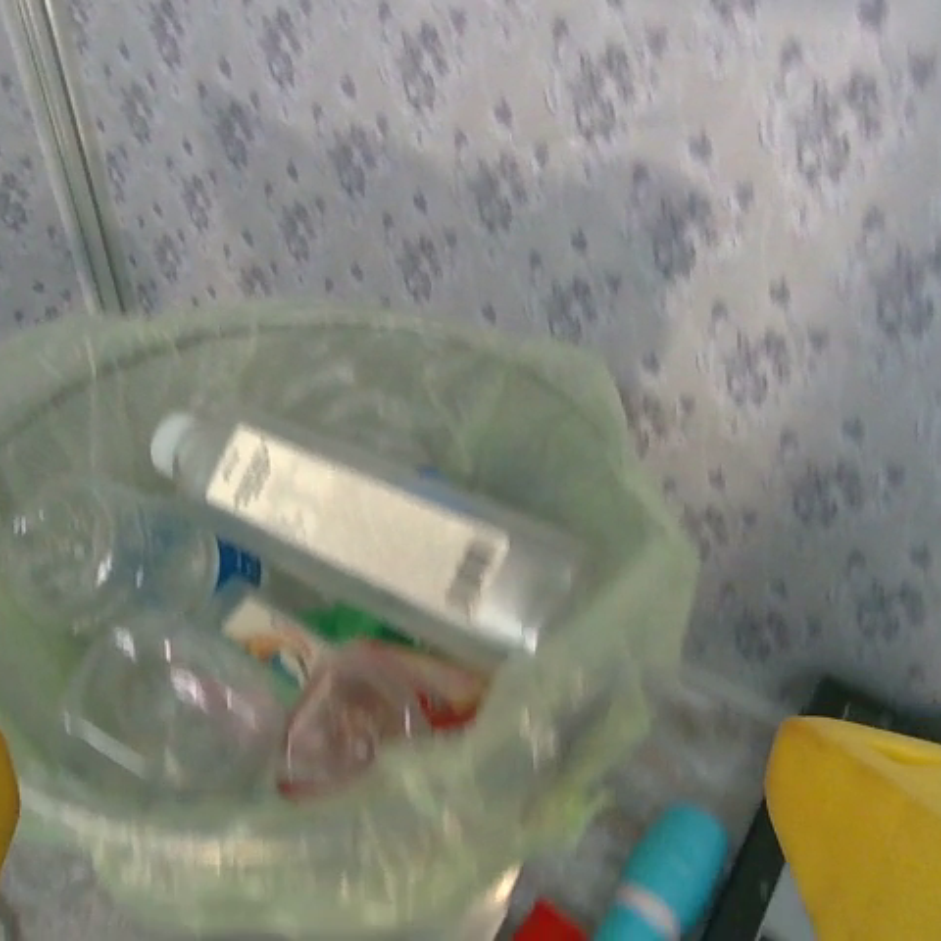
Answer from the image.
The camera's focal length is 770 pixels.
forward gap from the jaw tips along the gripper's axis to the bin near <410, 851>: 0.054 metres.
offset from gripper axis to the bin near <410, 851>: Right: 0.005 metres; down: 0.084 metres.
